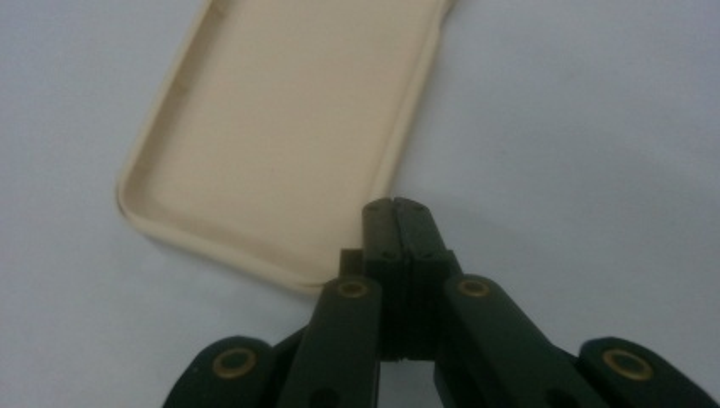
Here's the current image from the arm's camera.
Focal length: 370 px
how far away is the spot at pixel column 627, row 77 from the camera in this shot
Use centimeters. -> 11.3 centimeters from the camera.
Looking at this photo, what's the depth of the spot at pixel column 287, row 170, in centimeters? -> Roughly 10.7 centimeters.
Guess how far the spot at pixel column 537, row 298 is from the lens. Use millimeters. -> Depth: 101 millimeters.
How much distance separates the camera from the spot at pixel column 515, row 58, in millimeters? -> Its depth is about 118 millimeters.
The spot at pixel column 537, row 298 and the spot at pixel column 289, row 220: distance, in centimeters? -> roughly 7.2 centimeters
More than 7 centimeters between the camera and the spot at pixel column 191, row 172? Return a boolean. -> True
